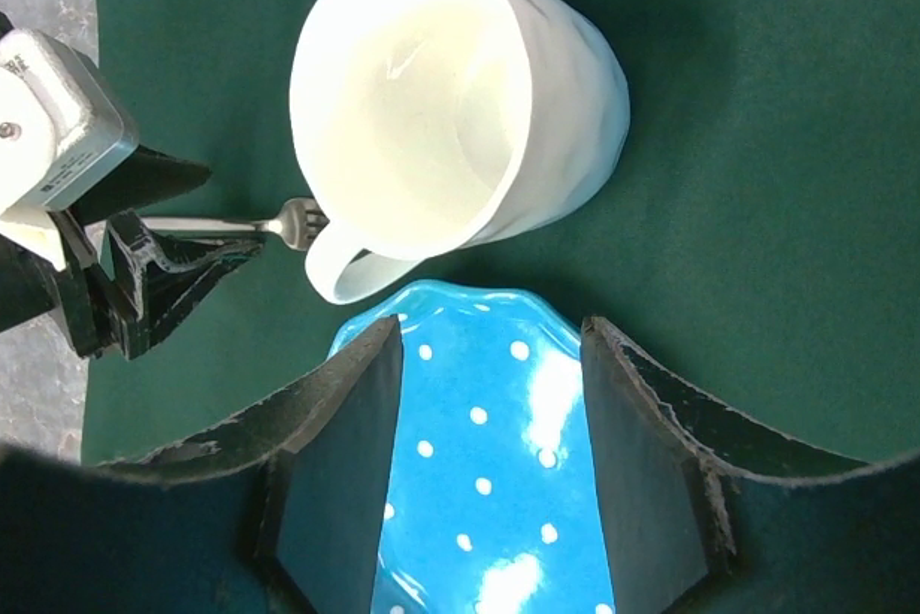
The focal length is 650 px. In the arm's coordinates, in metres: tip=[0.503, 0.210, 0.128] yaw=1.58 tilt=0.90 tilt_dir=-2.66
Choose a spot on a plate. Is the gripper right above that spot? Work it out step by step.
Plate: pixel (493, 547)
Where the gripper would land: (636, 272)
Offset right in the image ≈ -0.062 m
Offset up in the image ≈ -0.128 m
Image right, in the arm's axes = (cos(yaw), sin(yaw)) = (cos(1.58), sin(1.58)) = (-0.009, 1.000)
Image up, in the arm's axes = (-sin(yaw), cos(yaw)) = (-1.000, -0.009)
Move = offset right · image right + offset up · image up = -0.062 · (-0.009, 1.000) + (-0.128) · (-1.000, -0.009) = (0.129, -0.061) m
New position = tip + move = (0.503, 0.210) + (0.129, -0.061) = (0.632, 0.149) m
Distance to move = √(0.129² + (-0.061)²) = 0.143 m
Lined up (within 0.02 m)? 0.143 ≥ 0.02, so no
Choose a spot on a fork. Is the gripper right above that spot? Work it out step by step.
Fork: pixel (300, 221)
Where the gripper would land: (636, 272)
Offset right in the image ≈ -0.174 m
Offset up in the image ≈ 0.015 m
Image right, in the arm's axes = (cos(yaw), sin(yaw)) = (cos(1.58), sin(1.58)) = (-0.009, 1.000)
Image up, in the arm's axes = (-sin(yaw), cos(yaw)) = (-1.000, -0.009)
Move = offset right · image right + offset up · image up = -0.174 · (-0.009, 1.000) + 0.015 · (-1.000, -0.009) = (-0.013, -0.174) m
New position = tip + move = (0.503, 0.210) + (-0.013, -0.174) = (0.490, 0.036) m
Distance to move = √((-0.013)² + (-0.174)²) = 0.174 m
Lined up (within 0.02 m)? 0.174 ≥ 0.02, so no
